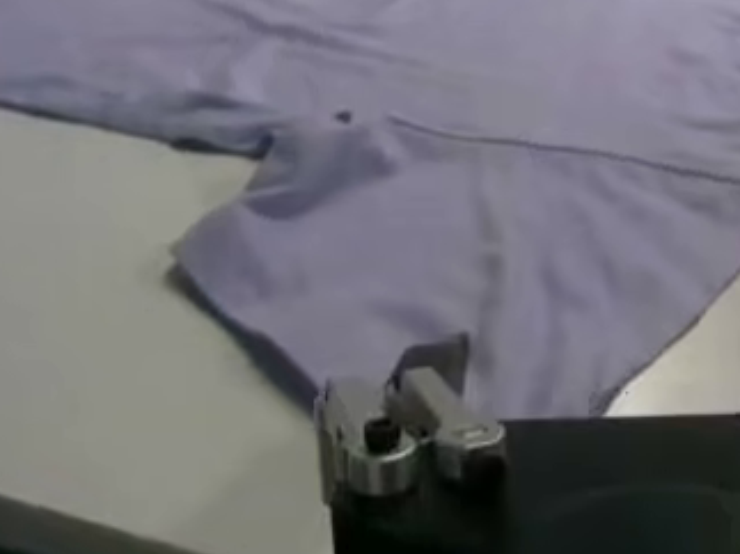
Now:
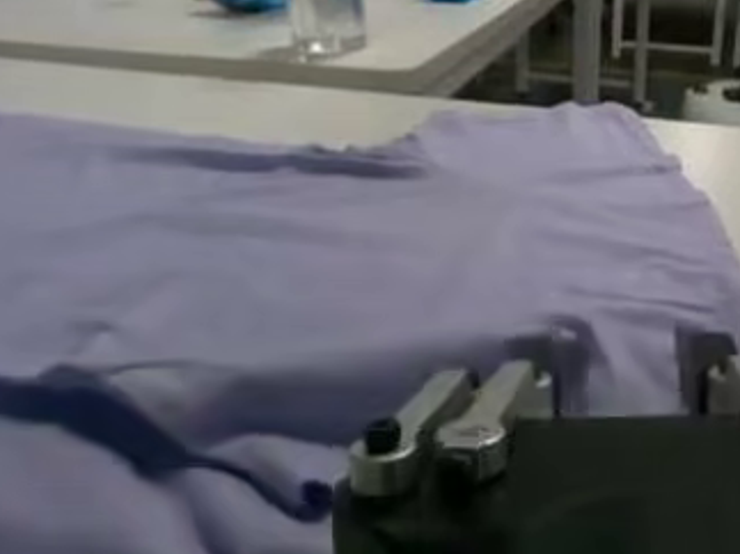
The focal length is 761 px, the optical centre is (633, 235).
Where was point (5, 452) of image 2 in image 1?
[235, 89]
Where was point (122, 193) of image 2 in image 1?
out of view
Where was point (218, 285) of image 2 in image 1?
[361, 17]
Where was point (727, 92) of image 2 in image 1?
out of view
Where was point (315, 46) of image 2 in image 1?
out of view
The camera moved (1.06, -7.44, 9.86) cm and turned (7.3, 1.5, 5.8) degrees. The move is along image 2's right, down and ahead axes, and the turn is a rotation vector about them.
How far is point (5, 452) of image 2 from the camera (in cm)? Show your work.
Same point in image 1: (235, 89)
Lens distortion: too large to triangulate
Depth by eye ≈ 24.5 cm
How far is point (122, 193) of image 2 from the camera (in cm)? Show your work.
Same point in image 1: out of view, so can't triangulate
Depth by eye ≈ 41.7 cm
